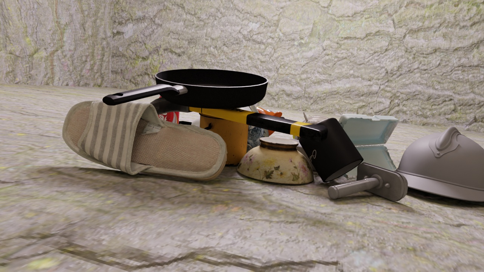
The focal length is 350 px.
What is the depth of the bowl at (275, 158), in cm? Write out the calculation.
Edges: (238, 165), (313, 175)
True span across the view: about 14.0 cm
Span in the image = sqrt((313 - 238)^2 + (175 - 165)^2) = 76 px
Depth = focal length * true span / span in the image = 350 * 14.0 / 76 = 64.5 cm
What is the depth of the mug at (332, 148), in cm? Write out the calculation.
Edges: (314, 124), (346, 173)
True span across the view: about 10.5 cm
Span in the image = sqrt((346 - 314)^2 + (173 - 124)^2) = 59 px
Depth = focal length * true span / span in the image = 350 * 10.5 / 59 = 62.3 cm
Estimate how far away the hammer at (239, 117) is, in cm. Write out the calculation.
Edges: (151, 102), (327, 133)
True span across the view: about 30.2 cm
Span in the image = sqrt((327 - 151)^2 + (133 - 102)^2) = 179 px
Depth = focal length * true span / span in the image = 350 * 30.2 / 179 = 59.1 cm
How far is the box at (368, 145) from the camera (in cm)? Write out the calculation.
Edges: (338, 121), (398, 121)
True span across the view: about 12.2 cm
Span in the image = 398 - 338 = 60 px
Depth = focal length * true span / span in the image = 350 * 12.2 / 60 = 71.2 cm
